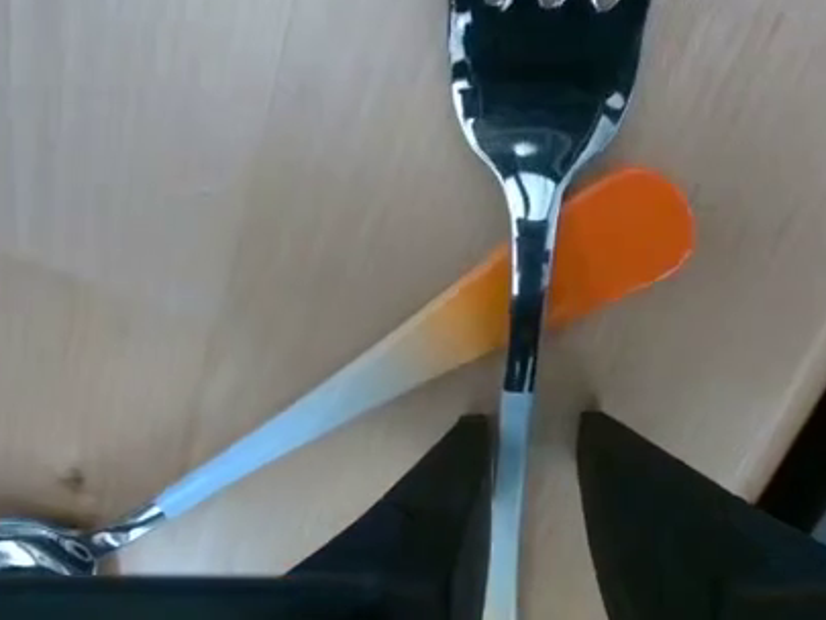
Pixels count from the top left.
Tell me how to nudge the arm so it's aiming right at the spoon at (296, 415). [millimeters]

left by 39, up by 2

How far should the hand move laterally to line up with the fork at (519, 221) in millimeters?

left by 2

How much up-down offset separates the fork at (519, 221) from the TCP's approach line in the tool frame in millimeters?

up by 37

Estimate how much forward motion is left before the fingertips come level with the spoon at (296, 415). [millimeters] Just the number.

6

